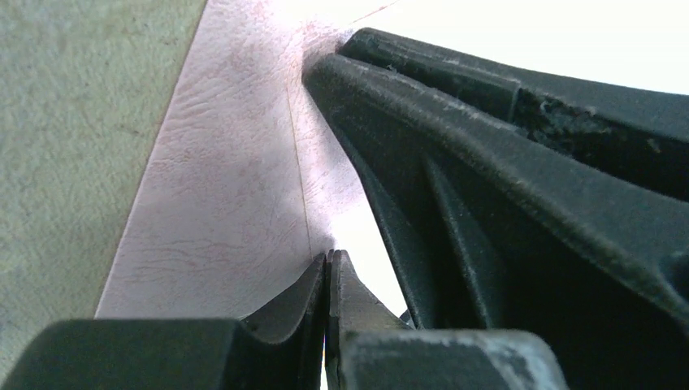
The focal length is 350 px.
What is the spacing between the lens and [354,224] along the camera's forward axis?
0.152 m

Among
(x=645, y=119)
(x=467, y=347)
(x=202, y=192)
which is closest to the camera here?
(x=467, y=347)

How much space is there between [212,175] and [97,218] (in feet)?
0.080

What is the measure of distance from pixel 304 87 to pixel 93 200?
5.3 centimetres

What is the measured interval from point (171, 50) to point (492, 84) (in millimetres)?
62

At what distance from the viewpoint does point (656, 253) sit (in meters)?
0.046

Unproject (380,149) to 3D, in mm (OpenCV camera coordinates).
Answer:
(7, -11, 81)

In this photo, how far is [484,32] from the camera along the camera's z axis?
12.9 centimetres

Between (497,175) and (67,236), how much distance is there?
79 mm

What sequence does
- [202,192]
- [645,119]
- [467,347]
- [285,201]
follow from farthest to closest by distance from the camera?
[285,201] → [202,192] → [645,119] → [467,347]

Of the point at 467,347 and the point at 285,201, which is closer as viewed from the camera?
the point at 467,347

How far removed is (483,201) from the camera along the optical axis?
0.207ft

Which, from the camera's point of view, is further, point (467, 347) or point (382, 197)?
point (382, 197)

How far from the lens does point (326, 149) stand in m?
0.111

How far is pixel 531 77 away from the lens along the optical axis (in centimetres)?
7.2

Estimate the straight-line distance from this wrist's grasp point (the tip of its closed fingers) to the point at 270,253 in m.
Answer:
0.037

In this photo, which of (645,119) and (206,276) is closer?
(645,119)

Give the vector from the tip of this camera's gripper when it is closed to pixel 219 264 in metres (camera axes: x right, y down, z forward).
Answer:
(-0.030, -0.005, -0.047)

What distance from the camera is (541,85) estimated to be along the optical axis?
0.069 m

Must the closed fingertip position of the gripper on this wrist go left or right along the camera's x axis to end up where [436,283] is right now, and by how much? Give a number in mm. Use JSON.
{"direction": "right", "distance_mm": 29}

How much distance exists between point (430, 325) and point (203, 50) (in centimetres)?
7.8

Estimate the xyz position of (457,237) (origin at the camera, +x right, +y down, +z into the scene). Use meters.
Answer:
(0.021, 0.008, 0.067)

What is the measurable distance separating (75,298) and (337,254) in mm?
81

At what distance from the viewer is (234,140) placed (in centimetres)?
8.3

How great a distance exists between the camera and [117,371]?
0.031m

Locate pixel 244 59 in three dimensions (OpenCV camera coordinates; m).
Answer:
(-0.022, -0.029, 0.074)
